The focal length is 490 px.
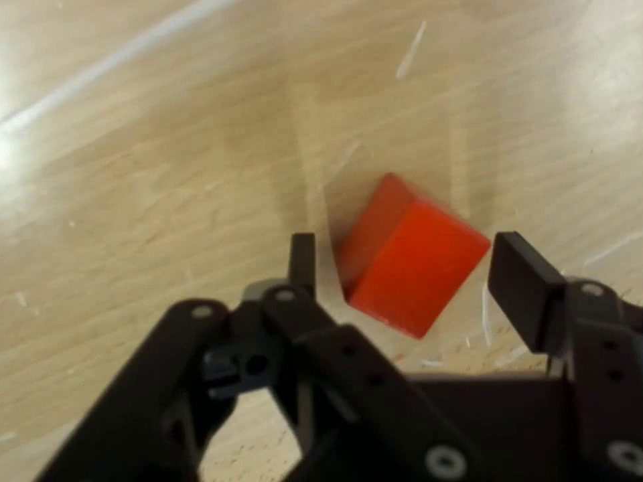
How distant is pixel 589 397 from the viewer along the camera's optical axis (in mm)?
77

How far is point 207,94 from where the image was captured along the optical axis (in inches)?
6.33

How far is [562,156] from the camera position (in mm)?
170

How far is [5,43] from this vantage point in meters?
0.155

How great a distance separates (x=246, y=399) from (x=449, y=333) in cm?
8.4

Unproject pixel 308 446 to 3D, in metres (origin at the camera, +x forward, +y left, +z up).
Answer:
(0.089, 0.002, -0.037)

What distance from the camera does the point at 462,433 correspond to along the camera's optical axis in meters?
0.073

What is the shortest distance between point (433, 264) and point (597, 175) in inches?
3.08

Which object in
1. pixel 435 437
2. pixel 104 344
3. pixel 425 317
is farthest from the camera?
pixel 104 344

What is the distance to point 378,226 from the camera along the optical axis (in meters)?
0.154

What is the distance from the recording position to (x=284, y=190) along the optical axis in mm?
170

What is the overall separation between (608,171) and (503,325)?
68 mm

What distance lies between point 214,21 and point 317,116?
0.043 meters

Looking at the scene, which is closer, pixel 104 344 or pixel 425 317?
pixel 425 317

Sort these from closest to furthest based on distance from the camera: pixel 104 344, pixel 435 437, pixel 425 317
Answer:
pixel 435 437
pixel 425 317
pixel 104 344

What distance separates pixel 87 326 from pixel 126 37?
0.102 meters

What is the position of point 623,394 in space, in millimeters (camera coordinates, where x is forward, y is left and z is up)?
(79, -49, -25)

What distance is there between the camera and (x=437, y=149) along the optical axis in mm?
168

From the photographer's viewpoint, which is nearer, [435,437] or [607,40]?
[435,437]

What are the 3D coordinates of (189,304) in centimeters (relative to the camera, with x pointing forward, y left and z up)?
(11.4, 3.1, -1.5)

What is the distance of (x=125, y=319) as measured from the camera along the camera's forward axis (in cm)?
18.3

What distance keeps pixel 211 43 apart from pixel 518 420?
137mm
